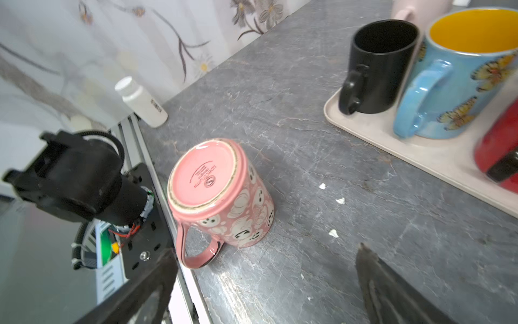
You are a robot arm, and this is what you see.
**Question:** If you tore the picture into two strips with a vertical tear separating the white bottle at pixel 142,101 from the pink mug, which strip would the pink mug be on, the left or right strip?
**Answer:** right

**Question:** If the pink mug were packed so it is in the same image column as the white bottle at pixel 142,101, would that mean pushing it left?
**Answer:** yes

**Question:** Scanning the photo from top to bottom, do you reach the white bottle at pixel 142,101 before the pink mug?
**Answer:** yes

